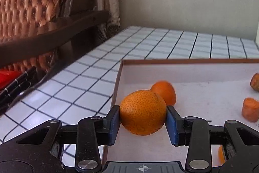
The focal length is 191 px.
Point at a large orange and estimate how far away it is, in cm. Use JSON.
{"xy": [142, 112], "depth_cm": 13.2}
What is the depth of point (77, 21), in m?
0.481
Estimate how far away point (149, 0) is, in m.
0.654
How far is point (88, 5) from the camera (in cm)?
61.9
